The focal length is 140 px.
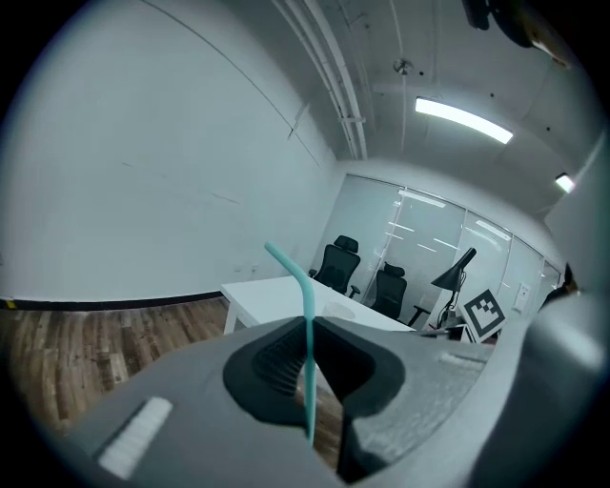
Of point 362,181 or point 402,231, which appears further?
point 362,181

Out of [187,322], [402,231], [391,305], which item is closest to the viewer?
[187,322]

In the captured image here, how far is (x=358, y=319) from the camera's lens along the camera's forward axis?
55.9 centimetres

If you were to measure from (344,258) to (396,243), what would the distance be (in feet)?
2.839

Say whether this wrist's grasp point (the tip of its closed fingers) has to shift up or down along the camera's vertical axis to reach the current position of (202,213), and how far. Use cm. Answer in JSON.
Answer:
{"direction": "up", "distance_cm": 32.0}

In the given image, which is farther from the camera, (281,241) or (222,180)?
(281,241)

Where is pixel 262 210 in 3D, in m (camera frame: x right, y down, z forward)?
(-0.464, -0.396, 1.503)

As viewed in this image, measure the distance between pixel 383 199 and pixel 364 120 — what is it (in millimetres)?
1180

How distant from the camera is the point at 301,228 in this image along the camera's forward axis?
224.3cm

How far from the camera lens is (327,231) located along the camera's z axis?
2.450 meters

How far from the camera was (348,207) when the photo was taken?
2.308 metres

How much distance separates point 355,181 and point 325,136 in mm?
883

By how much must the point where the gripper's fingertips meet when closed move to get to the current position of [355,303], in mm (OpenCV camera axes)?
(263, 253, 609)

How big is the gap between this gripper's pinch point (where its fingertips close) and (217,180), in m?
1.274

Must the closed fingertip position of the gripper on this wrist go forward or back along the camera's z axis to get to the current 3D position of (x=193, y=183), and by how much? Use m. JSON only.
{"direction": "forward", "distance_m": 0.732}

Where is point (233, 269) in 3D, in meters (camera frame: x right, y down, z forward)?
(-0.767, 0.245, 1.447)

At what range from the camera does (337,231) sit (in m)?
2.365

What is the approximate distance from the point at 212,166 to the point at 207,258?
786mm

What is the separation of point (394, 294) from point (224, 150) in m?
2.288

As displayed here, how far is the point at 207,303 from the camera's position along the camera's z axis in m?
1.212

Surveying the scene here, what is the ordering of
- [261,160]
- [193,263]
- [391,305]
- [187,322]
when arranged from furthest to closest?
[391,305] → [261,160] → [193,263] → [187,322]

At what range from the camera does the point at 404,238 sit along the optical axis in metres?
1.868

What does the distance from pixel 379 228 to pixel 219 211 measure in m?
2.102

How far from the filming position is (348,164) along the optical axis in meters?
2.333

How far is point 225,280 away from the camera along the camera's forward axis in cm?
139.9

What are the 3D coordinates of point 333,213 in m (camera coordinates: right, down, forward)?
(0.480, -0.580, 2.425)

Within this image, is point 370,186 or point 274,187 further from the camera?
point 370,186
